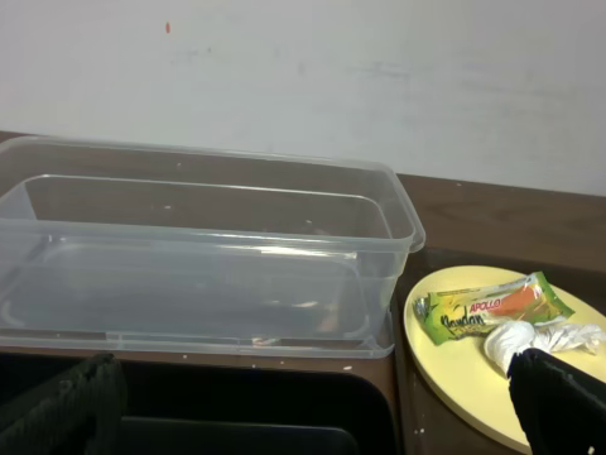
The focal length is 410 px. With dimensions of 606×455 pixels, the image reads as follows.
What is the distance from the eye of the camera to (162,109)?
1.888 feet

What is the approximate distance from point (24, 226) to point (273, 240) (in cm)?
14.5

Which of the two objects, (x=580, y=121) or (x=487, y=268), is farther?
(x=580, y=121)

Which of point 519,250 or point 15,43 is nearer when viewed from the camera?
point 519,250

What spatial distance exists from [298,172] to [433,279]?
154 millimetres

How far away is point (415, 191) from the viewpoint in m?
0.567

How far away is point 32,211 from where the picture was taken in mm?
355

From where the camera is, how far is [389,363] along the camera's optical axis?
0.305 metres

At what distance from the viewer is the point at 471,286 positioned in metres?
0.375

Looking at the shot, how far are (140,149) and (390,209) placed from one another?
216 mm

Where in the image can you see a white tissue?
(538, 341)

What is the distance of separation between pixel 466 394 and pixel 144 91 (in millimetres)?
529

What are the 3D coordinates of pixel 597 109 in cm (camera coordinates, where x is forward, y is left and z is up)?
(54.9, -40.7, 16.3)

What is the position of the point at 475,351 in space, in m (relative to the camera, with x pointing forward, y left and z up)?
(0.319, -0.136, -0.099)

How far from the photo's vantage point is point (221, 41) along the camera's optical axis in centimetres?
52.7

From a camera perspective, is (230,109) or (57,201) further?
(230,109)

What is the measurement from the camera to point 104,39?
1.747ft

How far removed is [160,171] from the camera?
363 mm
